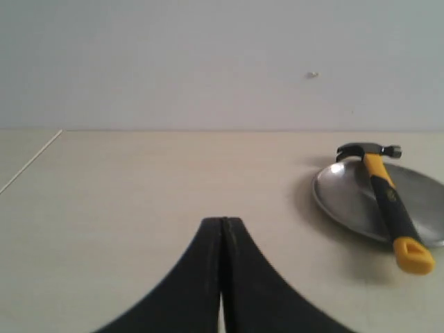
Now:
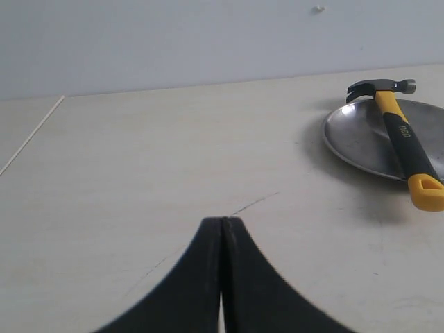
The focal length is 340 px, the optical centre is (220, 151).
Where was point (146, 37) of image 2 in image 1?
[151, 83]
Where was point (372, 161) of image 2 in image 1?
[359, 220]
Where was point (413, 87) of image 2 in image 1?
[399, 153]
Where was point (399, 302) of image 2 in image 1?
out of view
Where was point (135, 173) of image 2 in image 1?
[127, 212]
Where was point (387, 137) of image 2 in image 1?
[374, 199]
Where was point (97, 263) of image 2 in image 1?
[79, 302]
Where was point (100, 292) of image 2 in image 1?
out of view
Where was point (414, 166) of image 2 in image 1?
[400, 230]
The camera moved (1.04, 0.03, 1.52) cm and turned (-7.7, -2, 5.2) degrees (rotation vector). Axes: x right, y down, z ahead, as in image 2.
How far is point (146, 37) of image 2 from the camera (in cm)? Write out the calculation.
In image 1: (151, 83)
Lens distortion: small
With the camera's turn undone = (151, 83) rotated by (7.7, 2, -5.2) degrees = (153, 41)
Parallax in x = 153 - 146 = 7 px, too small to triangulate
Depth by eye ≈ 65.0 cm
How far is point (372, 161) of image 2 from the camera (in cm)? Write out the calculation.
In image 1: (359, 220)
Lens distortion: small
With the camera's turn undone = (359, 220) rotated by (7.7, 2, -5.2) degrees = (374, 161)
Parallax in x = 374 - 372 = 2 px, too small to triangulate
Depth by eye ≈ 45.4 cm
